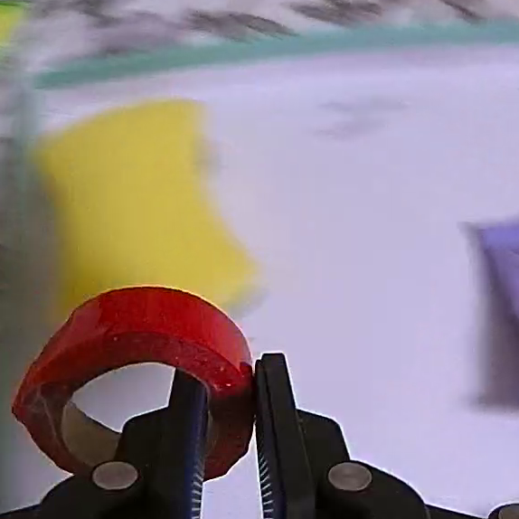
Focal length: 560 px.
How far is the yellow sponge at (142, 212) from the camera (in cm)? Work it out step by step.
Actual size ~ 6.5 cm
Endpoints: (56, 226), (217, 200)
Size in pixels = sqrt((217 - 56)**2 + (226 - 200)**2) = 163 px
Distance = focal length * actual size / size in pixels = 560 * 6.5 / 163 = 22.3 cm
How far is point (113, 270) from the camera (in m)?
0.203
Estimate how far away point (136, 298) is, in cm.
11.4
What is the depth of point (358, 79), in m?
0.270
